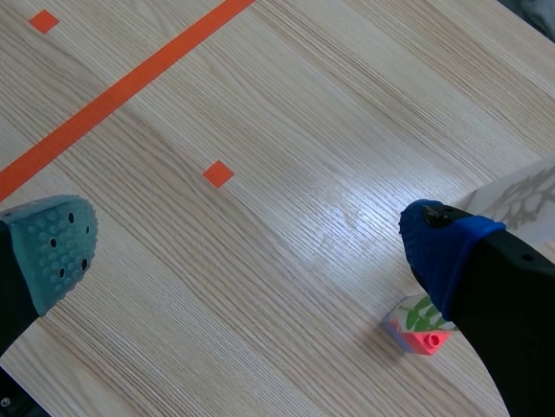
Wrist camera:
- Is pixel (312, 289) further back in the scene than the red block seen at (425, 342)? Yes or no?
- Yes
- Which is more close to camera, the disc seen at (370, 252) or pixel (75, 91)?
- Not found
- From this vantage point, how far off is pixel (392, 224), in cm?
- 33.7 centimetres
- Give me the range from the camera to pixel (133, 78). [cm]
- 33.9 centimetres
